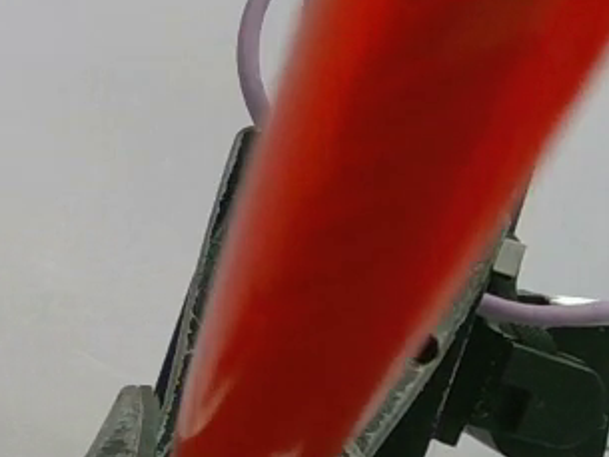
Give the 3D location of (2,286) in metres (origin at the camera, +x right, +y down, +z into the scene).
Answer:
(-0.308, 0.059, 0.855)

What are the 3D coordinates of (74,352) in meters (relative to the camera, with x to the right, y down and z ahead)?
(-0.232, 0.124, 0.845)

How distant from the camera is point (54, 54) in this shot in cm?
83.2

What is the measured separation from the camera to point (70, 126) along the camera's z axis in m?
0.834

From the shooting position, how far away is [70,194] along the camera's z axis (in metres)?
0.837

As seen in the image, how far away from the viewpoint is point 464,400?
319 mm

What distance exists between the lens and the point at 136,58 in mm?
818

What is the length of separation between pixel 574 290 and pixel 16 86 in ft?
1.822

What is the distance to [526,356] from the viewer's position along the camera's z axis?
0.317m

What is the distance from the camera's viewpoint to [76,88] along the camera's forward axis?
0.830 meters

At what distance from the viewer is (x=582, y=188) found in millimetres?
753

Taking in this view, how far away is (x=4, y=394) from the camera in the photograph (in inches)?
33.93

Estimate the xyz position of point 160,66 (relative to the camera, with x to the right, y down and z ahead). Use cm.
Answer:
(-13.7, -15.0, 81.4)
